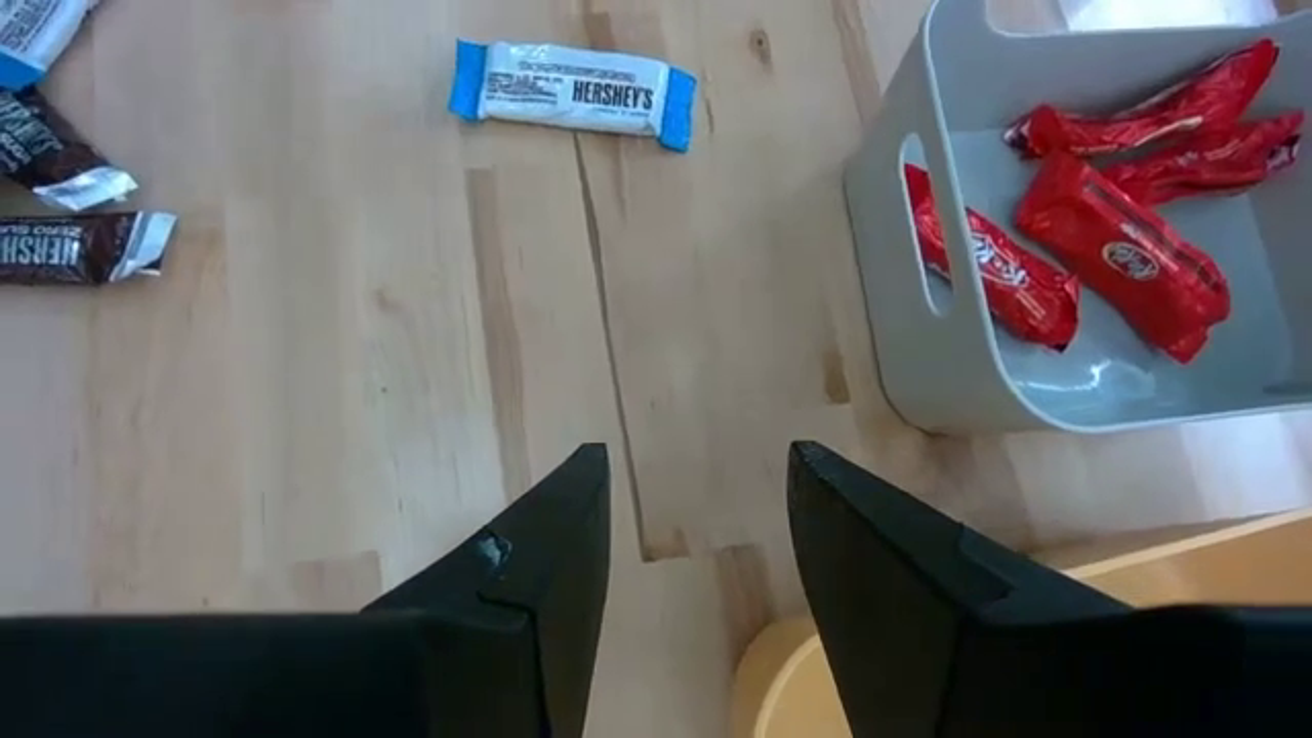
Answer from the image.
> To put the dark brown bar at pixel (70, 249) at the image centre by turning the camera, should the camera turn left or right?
left
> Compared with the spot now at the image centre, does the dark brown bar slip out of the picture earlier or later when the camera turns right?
earlier
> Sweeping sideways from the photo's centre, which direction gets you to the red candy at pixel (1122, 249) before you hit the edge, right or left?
right
